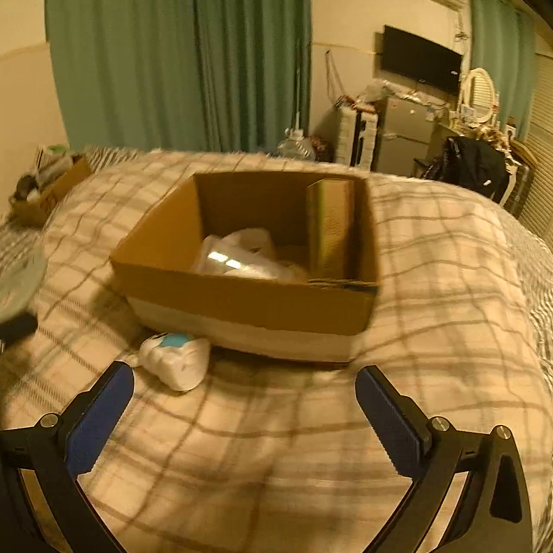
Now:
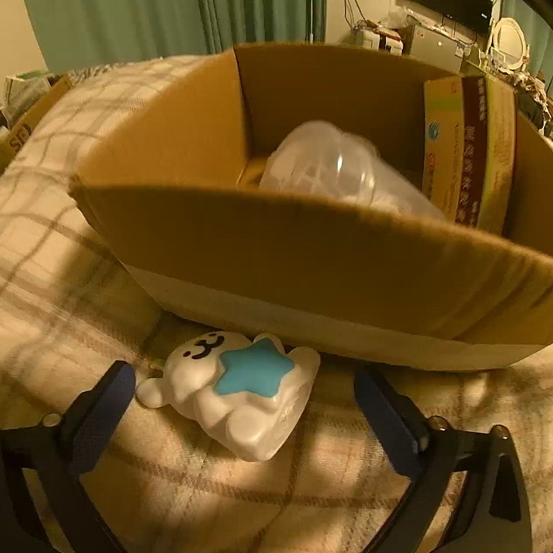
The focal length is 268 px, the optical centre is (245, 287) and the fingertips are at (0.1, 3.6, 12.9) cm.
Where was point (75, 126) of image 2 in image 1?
[98, 212]
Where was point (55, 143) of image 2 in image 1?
[84, 221]
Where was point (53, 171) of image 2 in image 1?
[85, 241]
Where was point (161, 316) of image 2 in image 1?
[142, 329]
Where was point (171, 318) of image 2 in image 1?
[146, 330]
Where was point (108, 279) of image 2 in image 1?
[117, 307]
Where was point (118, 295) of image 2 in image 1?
[122, 315]
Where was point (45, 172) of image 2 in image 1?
[79, 240]
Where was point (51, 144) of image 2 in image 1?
[82, 222]
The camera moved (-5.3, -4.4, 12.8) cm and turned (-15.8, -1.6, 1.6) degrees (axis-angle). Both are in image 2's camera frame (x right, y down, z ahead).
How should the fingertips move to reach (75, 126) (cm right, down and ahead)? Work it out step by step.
In image 1: (98, 212)
Lens distortion: too large to triangulate
Depth by eye ~ 18.3 cm
Right of the camera ~ -16.4 cm
Down from the camera ~ -15.5 cm
Offset = (right, down, depth) - fingertips = (-16.4, -15.5, 18.3) - (0.1, 3.6, 12.9) = (-16.5, -19.1, 5.4) cm
Is that point where the fingertips would close? no
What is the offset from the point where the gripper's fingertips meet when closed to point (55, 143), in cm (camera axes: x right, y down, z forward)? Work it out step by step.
In image 1: (84, 221)
Lens distortion: too large to triangulate
Depth by eye ~ 17.5 cm
Right of the camera ~ -17.8 cm
Down from the camera ~ -13.5 cm
Offset = (right, down, depth) - fingertips = (-17.8, -13.5, 17.5) - (0.1, 3.6, 12.9) = (-17.9, -17.1, 4.6) cm
Is that point where the fingertips would close? no
